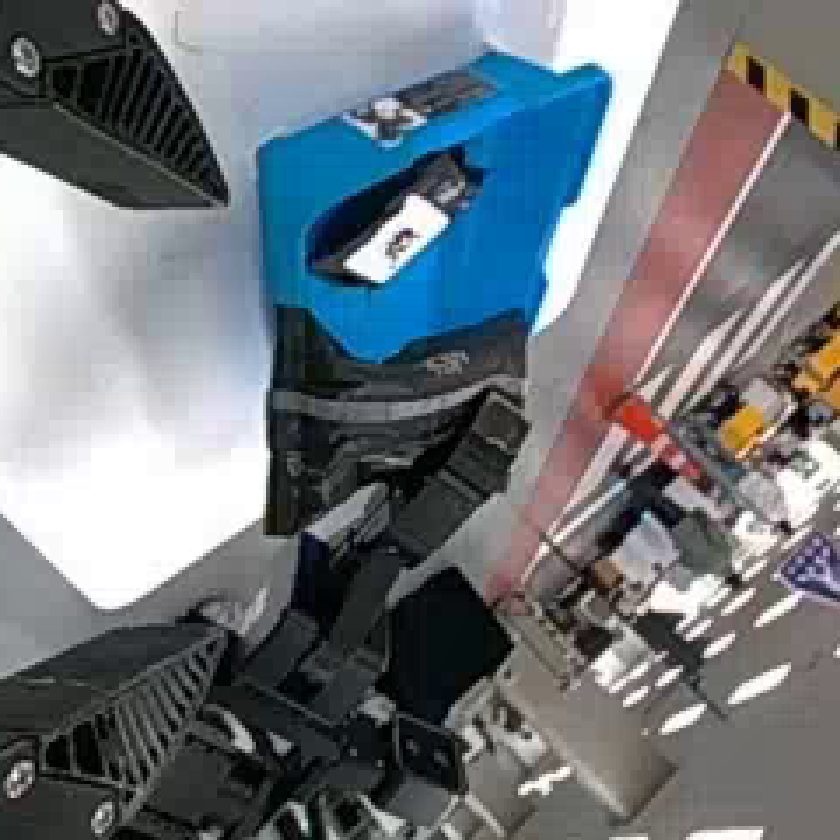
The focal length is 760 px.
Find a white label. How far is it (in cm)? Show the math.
Pixel: (407, 236)
Opposite edges: (362, 275), (432, 206)
Span in the image = √((432 − 362)² + (275 − 206)²) = 98 px
Physical span ≈ 6.5 cm
Depth = focal length × physical span ÷ span in the image = 760 × 6.5 ÷ 98 = 50.4 cm
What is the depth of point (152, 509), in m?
0.572
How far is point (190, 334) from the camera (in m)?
0.469
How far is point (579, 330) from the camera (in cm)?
352.2
